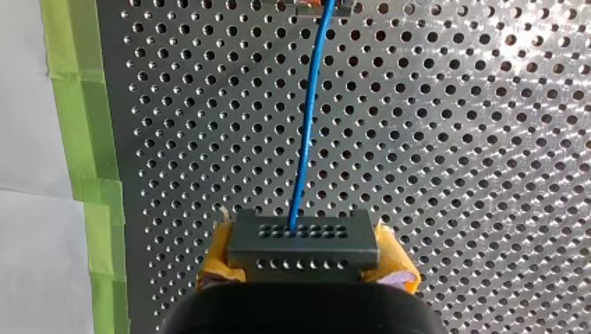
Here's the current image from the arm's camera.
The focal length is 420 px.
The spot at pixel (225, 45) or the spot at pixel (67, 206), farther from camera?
the spot at pixel (67, 206)
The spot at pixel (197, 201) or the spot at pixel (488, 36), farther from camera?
the spot at pixel (197, 201)
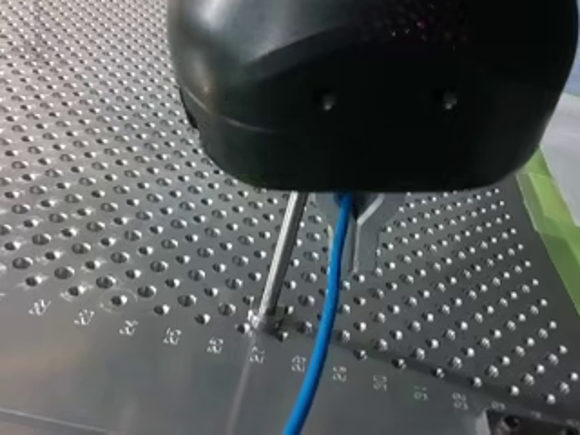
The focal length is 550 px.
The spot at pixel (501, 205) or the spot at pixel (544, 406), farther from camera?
the spot at pixel (501, 205)
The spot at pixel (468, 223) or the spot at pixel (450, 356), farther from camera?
the spot at pixel (468, 223)
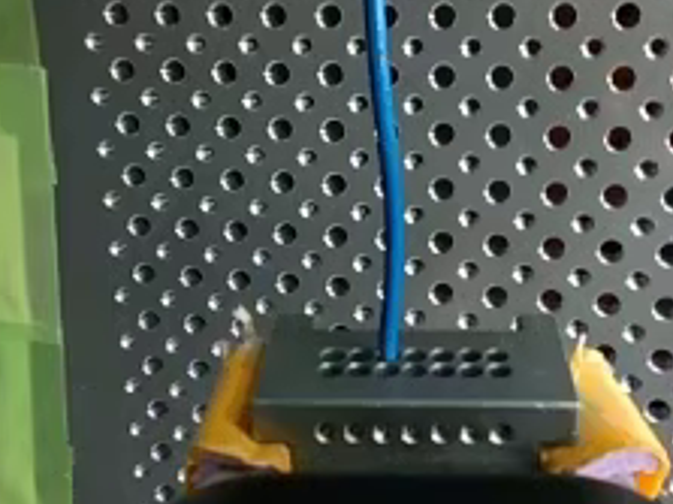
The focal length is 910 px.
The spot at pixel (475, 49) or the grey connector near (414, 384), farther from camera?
the spot at pixel (475, 49)
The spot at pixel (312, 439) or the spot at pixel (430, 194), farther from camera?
the spot at pixel (430, 194)
